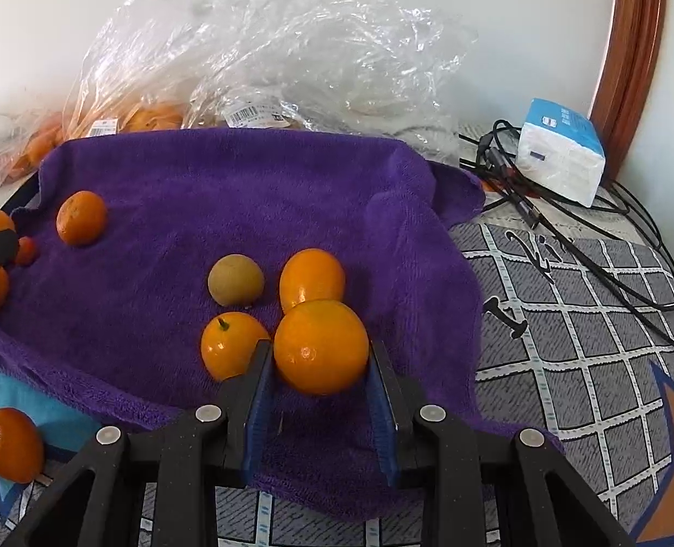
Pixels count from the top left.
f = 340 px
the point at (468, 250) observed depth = 20cm
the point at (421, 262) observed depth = 15cm
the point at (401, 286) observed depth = 15cm
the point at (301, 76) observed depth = 28cm
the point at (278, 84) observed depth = 27cm
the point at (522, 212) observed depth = 23cm
